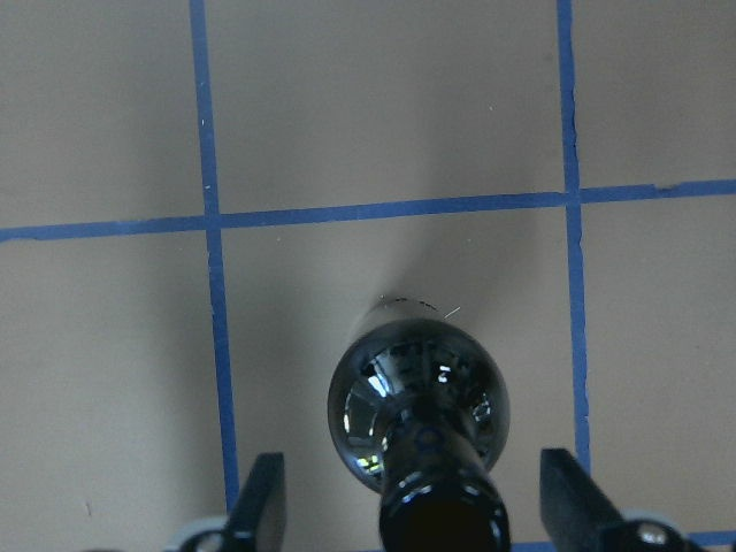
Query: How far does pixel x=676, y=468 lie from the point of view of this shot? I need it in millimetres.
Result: 361
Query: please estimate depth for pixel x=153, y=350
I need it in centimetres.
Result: 36.4
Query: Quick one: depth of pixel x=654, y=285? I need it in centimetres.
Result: 35.5
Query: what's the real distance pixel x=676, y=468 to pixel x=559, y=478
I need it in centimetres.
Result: 29.3
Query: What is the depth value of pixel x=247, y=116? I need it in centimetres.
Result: 35.5
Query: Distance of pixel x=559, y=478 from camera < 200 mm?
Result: Yes.
